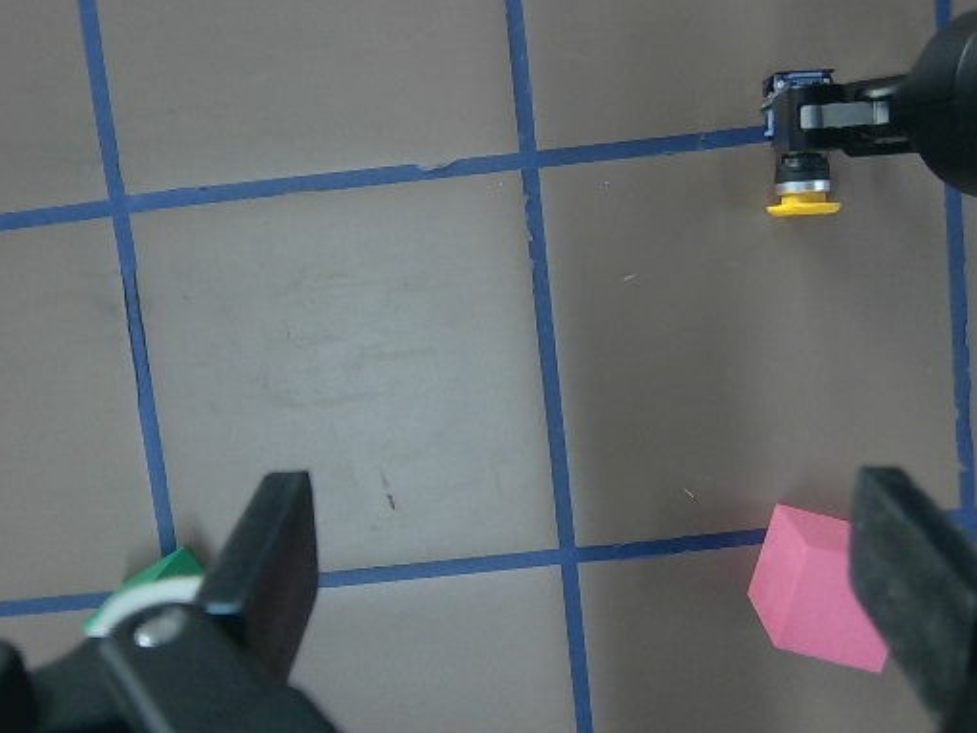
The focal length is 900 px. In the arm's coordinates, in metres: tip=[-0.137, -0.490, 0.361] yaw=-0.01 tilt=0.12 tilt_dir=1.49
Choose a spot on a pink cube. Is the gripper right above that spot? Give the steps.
Pink cube: at (801, 598)
Spot straight below the gripper: (547, 284)
Gap right in the picture ≈ 0.130 m
Gap up in the picture ≈ -0.163 m
Picture right, in the arm's axes = (cos(yaw), sin(yaw)) = (cos(-0.01), sin(-0.01)) = (1.000, -0.010)
Picture up, in the arm's axes = (-sin(yaw), cos(yaw)) = (0.010, 1.000)
Move = gap right × picture right + gap up × picture up = 0.130 × (1.000, -0.010) + (-0.163) × (0.010, 1.000) = (0.128, -0.164) m
New position = tip + move = (-0.137, -0.490) + (0.128, -0.164) = (-0.009, -0.654) m
Distance to move = √(0.128² + (-0.164)²) = 0.208 m
Lined up (within 0.02 m)? 0.208 ≥ 0.02, so no
